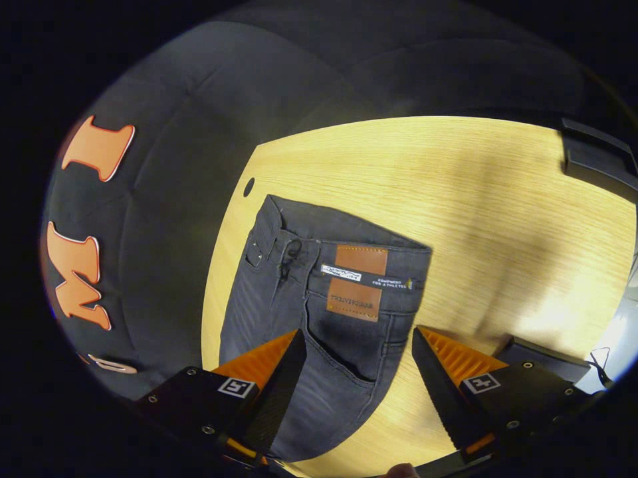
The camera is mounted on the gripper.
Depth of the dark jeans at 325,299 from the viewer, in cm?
~19.2 centimetres.
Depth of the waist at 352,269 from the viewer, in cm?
~17.6 centimetres.
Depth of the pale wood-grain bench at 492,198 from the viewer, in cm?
~11.0 centimetres.
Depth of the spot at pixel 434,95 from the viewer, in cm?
~47.4 centimetres.
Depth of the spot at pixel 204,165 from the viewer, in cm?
~49.4 centimetres.
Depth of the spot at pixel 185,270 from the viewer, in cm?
~55.0 centimetres.
